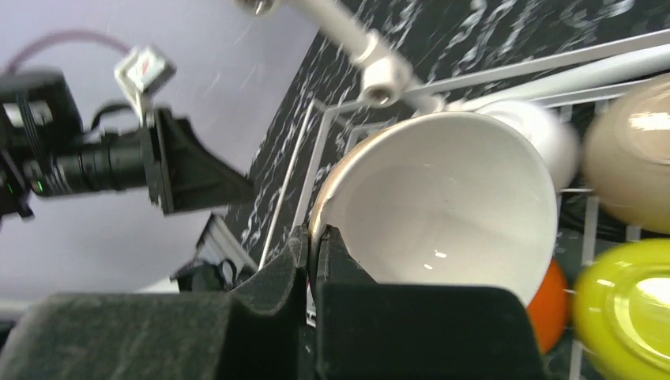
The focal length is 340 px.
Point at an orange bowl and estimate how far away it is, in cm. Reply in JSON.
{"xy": [547, 309], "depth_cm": 25.4}
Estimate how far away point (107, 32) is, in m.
0.589
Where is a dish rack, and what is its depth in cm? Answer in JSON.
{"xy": [594, 98], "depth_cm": 33.3}
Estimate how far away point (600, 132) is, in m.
0.244
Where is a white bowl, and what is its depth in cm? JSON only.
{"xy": [436, 199], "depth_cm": 17.0}
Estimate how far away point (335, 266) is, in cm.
9.5
